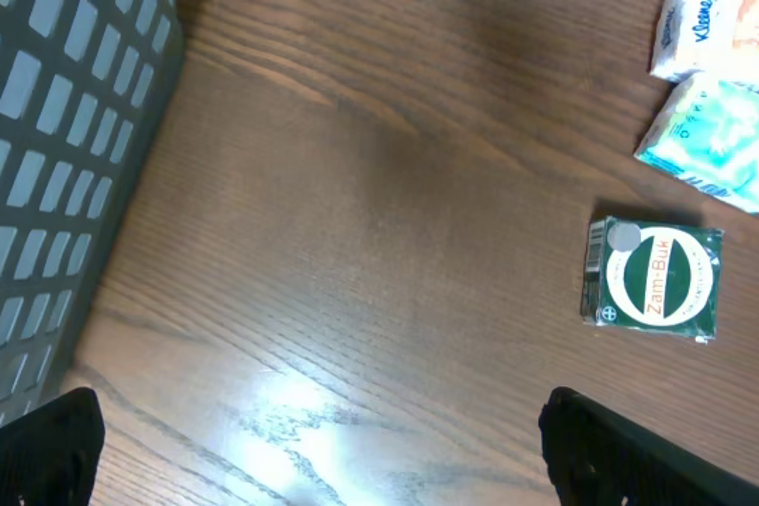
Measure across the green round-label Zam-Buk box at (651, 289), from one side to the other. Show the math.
Actual size ≈ 6.1 cm
Edges: (646, 331), (659, 224)
Size in the image = √((659 - 646)² + (331 - 224)²) = 108 px
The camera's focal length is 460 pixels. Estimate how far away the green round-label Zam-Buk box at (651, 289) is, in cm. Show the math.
Distance = focal length × actual size / size in the image = 460 × 6.1 / 108 = 26.0 cm
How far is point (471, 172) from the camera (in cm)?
29.6
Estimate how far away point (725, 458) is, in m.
0.269
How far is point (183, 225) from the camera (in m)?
0.318
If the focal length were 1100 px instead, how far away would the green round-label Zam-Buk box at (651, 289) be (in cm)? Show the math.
Distance = focal length × actual size / size in the image = 1100 × 6.1 / 108 = 62.1 cm
